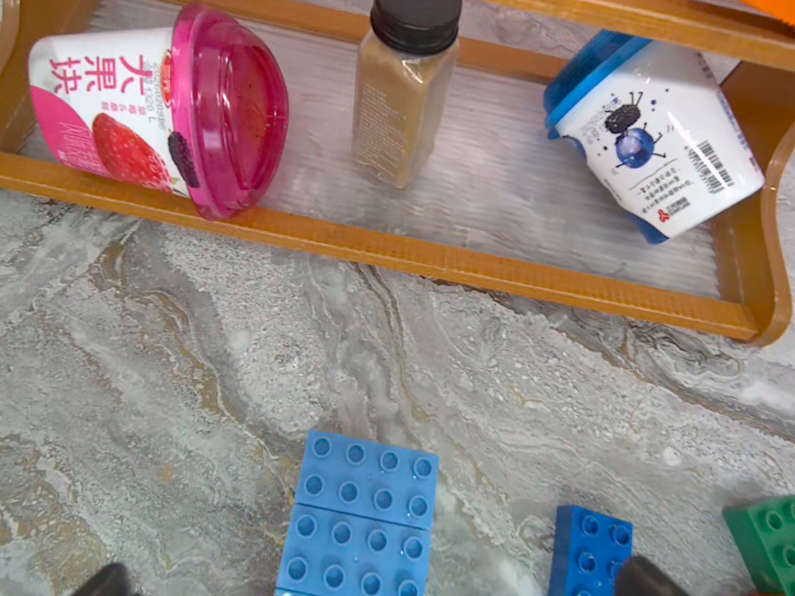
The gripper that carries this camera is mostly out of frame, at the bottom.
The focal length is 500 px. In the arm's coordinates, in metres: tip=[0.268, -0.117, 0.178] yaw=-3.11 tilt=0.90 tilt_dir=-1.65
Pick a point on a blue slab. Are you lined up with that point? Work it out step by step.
Blue slab: at (356, 571)
Going straight down, the gripper lands at: (337, 560)
Offset right in the picture ≈ 0.008 m
Offset up in the picture ≈ -0.004 m
Picture right, in the arm's axes = (cos(yaw), sin(yaw)) = (cos(-3.11), sin(-3.11)) = (-1.000, -0.032)
Picture up, in the arm's axes = (-sin(yaw), cos(yaw)) = (0.032, -1.000)
Move = offset right × picture right + offset up × picture up = 0.008 × (-1.000, -0.032) + (-0.004) × (0.032, -1.000) = (-0.008, 0.004) m
New position = tip + move = (0.268, -0.117) + (-0.008, 0.004) = (0.260, -0.113) m
Distance to move = √((-0.008)² + 0.004²) = 0.009 m
Lined up (within 0.02 m)? 0.009 < 0.02, so yes
